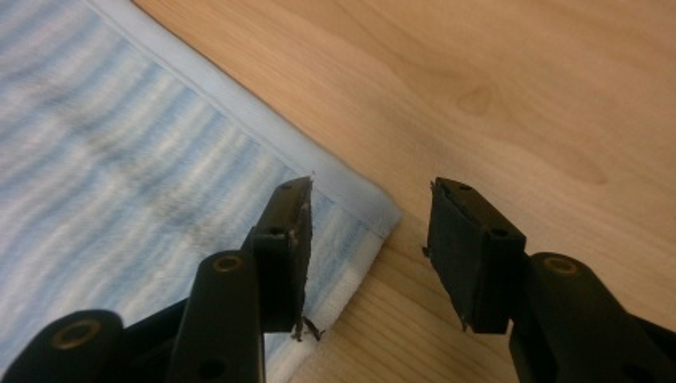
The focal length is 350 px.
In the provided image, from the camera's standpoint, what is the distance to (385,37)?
144 millimetres

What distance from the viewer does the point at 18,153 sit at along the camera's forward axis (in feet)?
0.47

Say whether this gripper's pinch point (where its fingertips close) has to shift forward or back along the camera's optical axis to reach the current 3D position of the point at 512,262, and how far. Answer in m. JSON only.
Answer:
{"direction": "back", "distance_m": 0.040}

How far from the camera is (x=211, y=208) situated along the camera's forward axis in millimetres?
136

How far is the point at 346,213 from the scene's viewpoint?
134 mm

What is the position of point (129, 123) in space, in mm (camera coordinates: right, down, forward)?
(-86, -28, 143)

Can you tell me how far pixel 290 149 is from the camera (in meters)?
0.14

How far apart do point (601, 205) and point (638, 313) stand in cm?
4.1

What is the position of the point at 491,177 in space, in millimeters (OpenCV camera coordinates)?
(60, -5, 134)

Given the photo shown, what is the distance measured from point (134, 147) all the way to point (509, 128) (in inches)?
5.96

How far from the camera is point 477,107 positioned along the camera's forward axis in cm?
13.9

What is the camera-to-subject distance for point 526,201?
0.13m

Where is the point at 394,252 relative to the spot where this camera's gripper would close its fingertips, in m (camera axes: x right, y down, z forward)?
(0.013, 0.017, 0.019)

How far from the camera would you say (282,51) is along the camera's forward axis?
0.14 metres

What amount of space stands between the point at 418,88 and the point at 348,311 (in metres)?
0.09

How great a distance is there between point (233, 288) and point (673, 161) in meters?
0.17

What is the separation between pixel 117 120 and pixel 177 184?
0.04m

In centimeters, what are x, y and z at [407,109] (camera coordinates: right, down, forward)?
(2.8, -3.3, 14.0)

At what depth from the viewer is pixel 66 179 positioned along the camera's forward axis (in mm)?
140

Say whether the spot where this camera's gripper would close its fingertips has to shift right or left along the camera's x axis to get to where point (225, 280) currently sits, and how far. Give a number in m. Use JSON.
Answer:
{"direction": "left", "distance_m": 0.030}

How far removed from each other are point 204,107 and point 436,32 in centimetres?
10.1

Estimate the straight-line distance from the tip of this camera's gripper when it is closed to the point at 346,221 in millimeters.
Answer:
23
